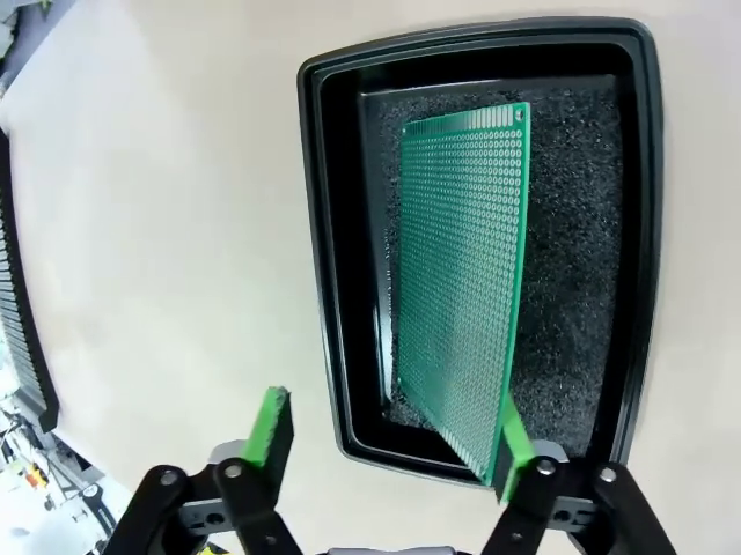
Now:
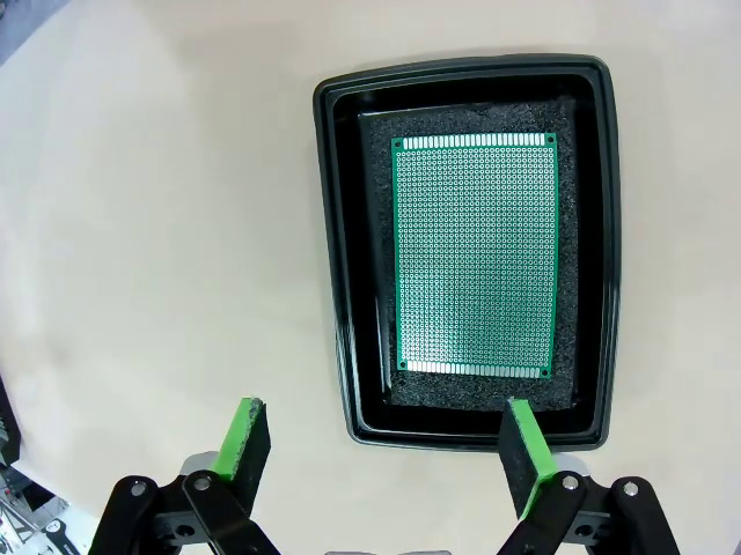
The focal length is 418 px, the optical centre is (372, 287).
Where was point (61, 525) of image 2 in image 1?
[99, 490]
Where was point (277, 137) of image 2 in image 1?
[282, 121]
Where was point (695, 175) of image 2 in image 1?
out of view
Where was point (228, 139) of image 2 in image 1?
[236, 123]
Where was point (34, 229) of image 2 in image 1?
[68, 210]
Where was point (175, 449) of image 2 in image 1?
[189, 434]
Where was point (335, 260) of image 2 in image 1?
[326, 260]
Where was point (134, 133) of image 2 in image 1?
[152, 118]
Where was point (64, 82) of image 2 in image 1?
[93, 67]
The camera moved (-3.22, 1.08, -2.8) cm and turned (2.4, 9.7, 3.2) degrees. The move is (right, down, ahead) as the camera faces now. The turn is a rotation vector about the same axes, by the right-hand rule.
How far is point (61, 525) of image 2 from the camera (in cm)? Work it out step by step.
Match in image 1: (99, 490)
Lens distortion: too large to triangulate
Estimated depth ≈ 56.0 cm
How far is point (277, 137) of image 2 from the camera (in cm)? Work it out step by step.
Match in image 1: (282, 121)
Lens distortion: too large to triangulate
Estimated depth ≈ 22.8 cm
